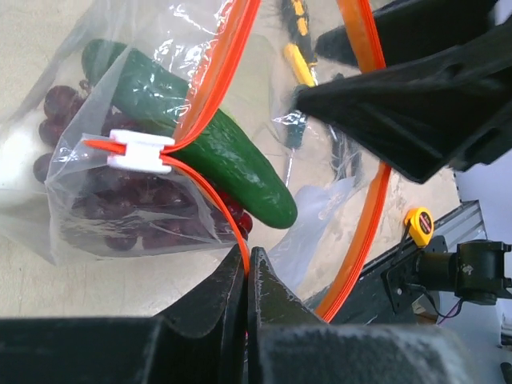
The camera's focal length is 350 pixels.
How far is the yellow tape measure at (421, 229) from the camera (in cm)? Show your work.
Physical size ≈ 6.3 cm
Endpoints: (413, 209), (428, 243)
Size in the image = sqrt((428 - 413)^2 + (243 - 209)^2) = 37 px
Distance from the camera = focal length * physical size / size in the image = 350 * 6.3 / 37 = 59.6 cm
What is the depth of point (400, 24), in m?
0.183
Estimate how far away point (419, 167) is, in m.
0.177
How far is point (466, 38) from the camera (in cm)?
17.8
